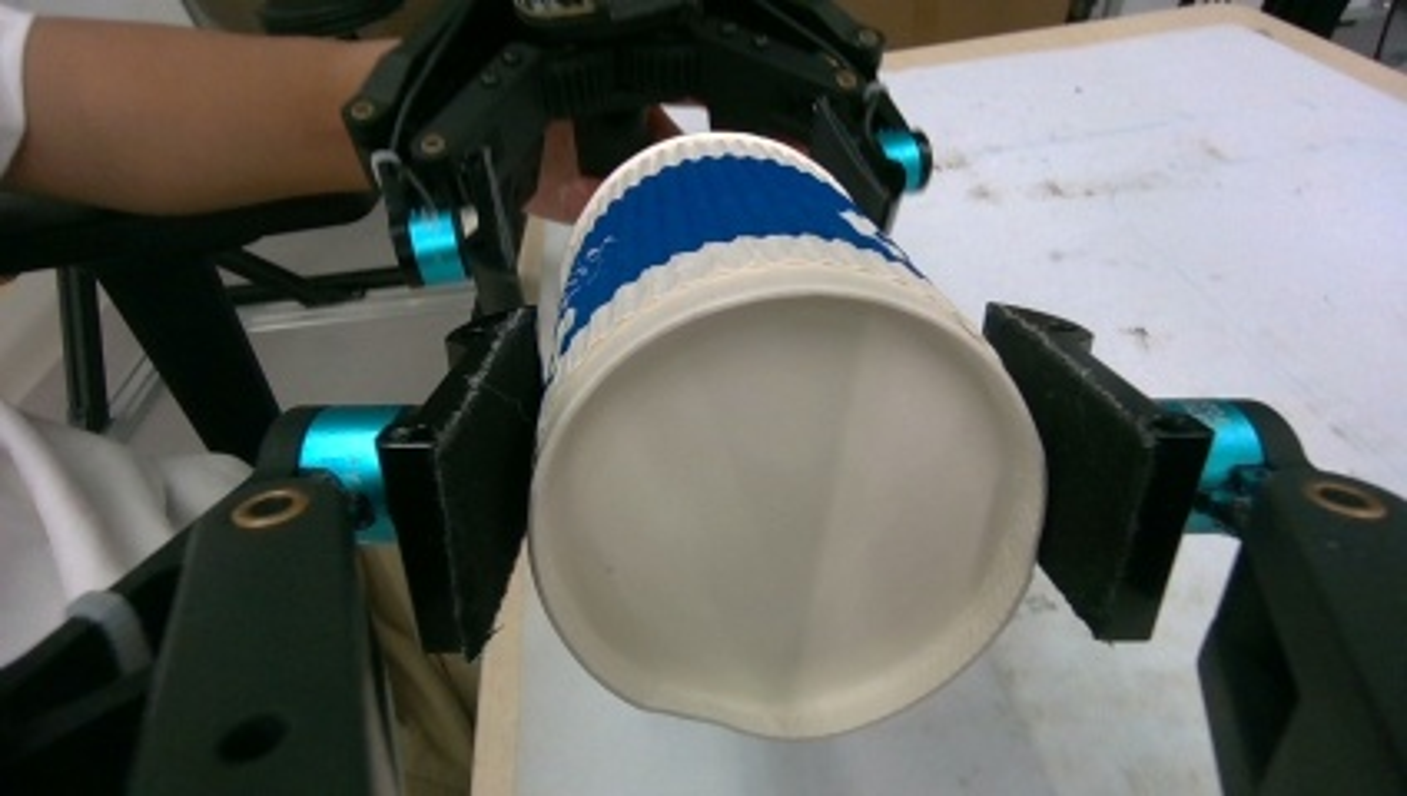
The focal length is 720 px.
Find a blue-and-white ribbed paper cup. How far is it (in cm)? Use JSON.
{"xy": [788, 482], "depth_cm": 8.1}
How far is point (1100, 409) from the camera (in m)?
0.079
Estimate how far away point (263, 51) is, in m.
0.315
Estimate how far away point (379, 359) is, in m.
1.407
